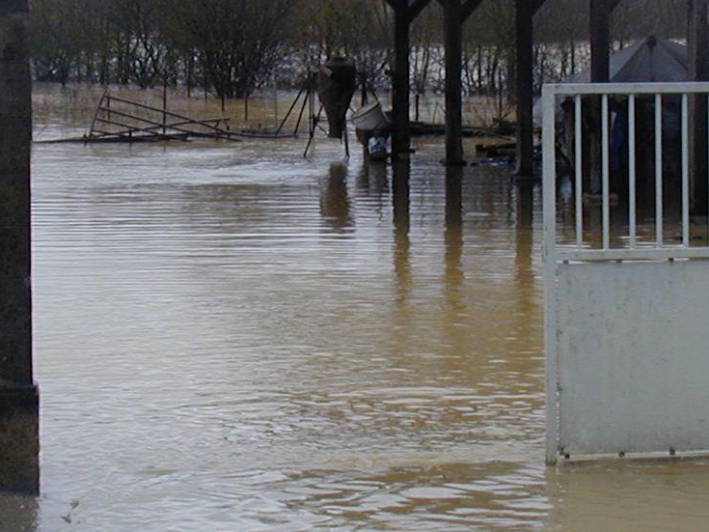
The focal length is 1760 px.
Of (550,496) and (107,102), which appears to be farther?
(107,102)

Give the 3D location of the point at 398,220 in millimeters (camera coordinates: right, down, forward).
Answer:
(495, -508, 19663)

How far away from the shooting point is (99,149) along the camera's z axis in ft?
123

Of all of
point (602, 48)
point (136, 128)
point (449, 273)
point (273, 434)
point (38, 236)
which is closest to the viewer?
point (273, 434)

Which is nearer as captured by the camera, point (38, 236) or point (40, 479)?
point (40, 479)

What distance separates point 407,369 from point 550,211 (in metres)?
2.87

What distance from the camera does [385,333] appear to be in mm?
11816

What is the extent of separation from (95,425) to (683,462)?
301 centimetres

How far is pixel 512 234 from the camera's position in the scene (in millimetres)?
17890

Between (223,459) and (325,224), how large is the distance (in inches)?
441

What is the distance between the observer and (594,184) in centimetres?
2154

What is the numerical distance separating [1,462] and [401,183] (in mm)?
17696

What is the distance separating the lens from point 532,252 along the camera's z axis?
16.2 metres

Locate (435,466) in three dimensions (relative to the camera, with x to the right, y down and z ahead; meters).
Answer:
(0.37, 0.93, 8.15)

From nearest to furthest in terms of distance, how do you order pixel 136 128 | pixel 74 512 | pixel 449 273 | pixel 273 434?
pixel 74 512
pixel 273 434
pixel 449 273
pixel 136 128

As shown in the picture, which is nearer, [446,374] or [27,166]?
[27,166]

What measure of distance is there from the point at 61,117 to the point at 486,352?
38470 millimetres

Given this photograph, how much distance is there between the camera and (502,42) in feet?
133

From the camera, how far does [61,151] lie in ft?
120

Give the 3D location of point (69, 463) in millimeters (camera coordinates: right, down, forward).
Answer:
(-1335, 927, 8249)

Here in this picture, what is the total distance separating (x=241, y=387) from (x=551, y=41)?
37.5m

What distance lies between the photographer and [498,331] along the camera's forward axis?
468 inches

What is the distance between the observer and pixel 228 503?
7.53m
